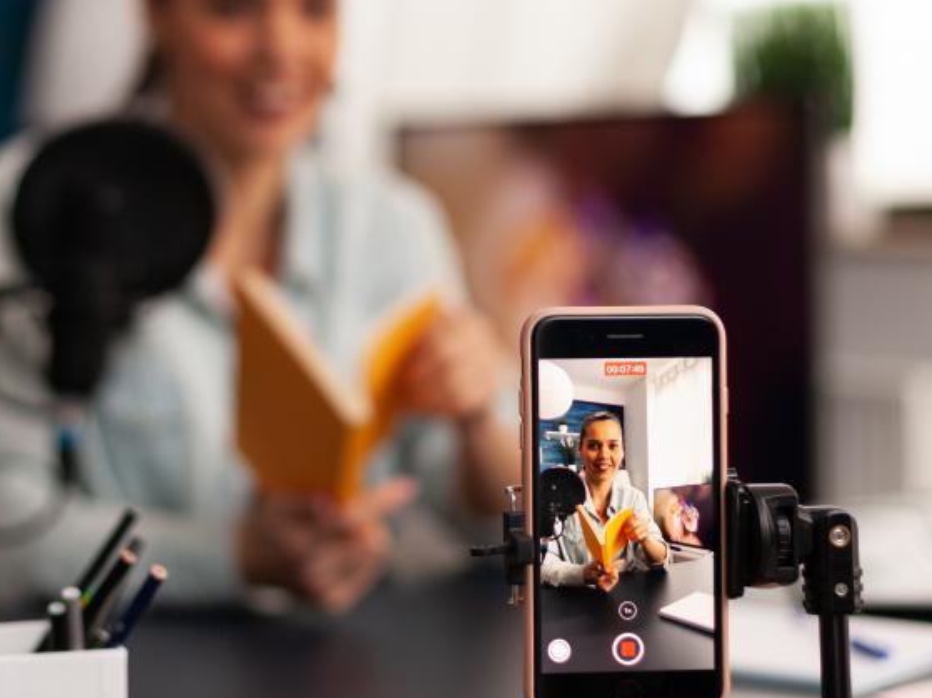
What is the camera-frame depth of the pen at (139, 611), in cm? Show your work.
Opposite edges: (163, 566), (110, 647)
Real span across the line of sight ≈ 4.6 cm
Span in the image = √((163 - 110)² + (647 - 566)²) = 97 px
Focal length ≈ 1830 px
Depth = focal length × real span / span in the image = 1830 × 4.6 / 97 = 86.8 cm
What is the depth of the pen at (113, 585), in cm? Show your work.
Opposite edges: (133, 547), (83, 628)
Real span across the line of sight ≈ 4.6 cm
Span in the image = √((133 - 83)² + (628 - 547)²) = 95 px
Depth = focal length × real span / span in the image = 1830 × 4.6 / 95 = 88.6 cm
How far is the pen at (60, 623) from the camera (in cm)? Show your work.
Opposite edges: (65, 588), (65, 651)
Real span across the line of sight ≈ 3.0 cm
Span in the image = 651 - 588 = 63 px
Depth = focal length × real span / span in the image = 1830 × 3.0 / 63 = 87.1 cm
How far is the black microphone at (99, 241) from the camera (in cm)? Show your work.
Opposite edges: (89, 121), (87, 397)
Real span across the line of sight ≈ 17.9 cm
Span in the image = √((89 - 87)² + (397 - 121)²) = 276 px
Depth = focal length × real span / span in the image = 1830 × 17.9 / 276 = 118.7 cm
